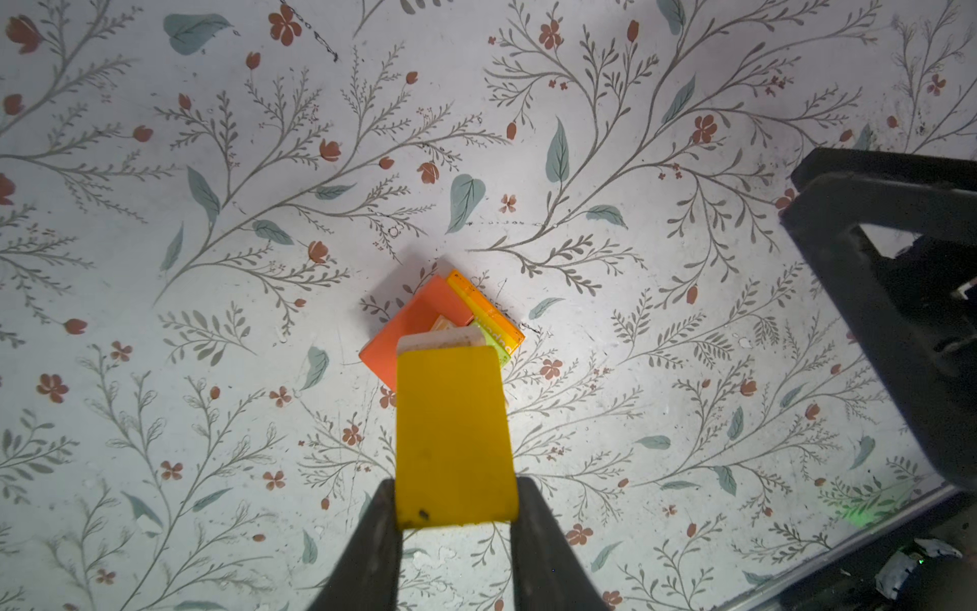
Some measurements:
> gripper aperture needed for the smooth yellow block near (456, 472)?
Approx. 28 millimetres.
